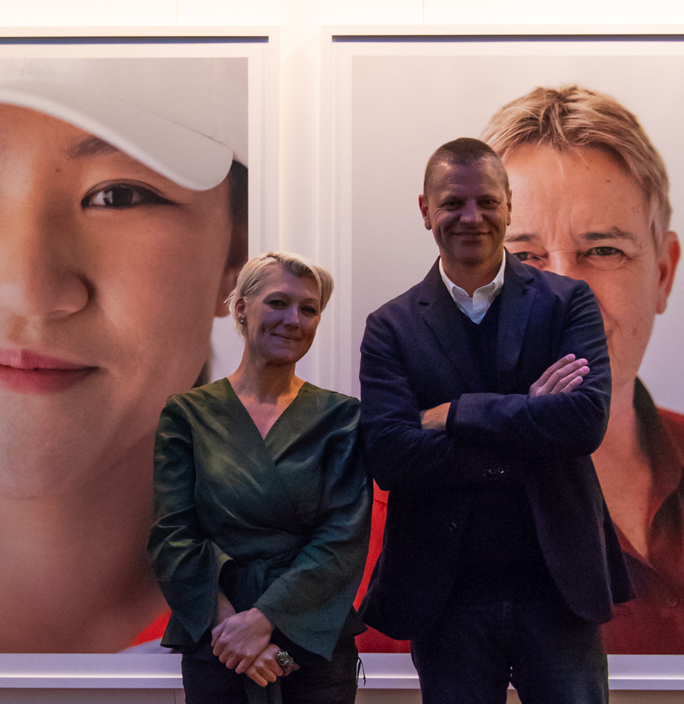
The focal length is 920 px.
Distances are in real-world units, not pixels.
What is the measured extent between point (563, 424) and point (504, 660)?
0.57m

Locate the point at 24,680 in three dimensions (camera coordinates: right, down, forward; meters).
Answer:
(-0.92, 0.95, 2.65)

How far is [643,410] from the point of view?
2.75m

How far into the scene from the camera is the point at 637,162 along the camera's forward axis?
2762 millimetres

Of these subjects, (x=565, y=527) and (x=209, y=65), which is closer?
(x=565, y=527)

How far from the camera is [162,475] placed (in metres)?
2.11

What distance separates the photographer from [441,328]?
2158 millimetres

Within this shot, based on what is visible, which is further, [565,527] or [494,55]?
[494,55]

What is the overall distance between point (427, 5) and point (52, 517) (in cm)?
188

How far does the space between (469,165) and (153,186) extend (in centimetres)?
102

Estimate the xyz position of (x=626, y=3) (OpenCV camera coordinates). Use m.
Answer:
(0.85, -1.04, 2.82)

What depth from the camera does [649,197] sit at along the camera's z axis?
2.76 m

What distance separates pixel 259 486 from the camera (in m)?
2.05

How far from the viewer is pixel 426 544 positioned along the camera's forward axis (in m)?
2.08

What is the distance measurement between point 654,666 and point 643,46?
180 centimetres

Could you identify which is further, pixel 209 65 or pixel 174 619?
pixel 209 65

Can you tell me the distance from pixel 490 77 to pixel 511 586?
4.87 ft

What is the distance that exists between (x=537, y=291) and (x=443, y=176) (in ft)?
1.13

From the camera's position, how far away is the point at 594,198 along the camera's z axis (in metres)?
2.75

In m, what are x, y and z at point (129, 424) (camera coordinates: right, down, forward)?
(-0.62, 0.21, 2.69)

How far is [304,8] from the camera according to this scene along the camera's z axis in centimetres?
276
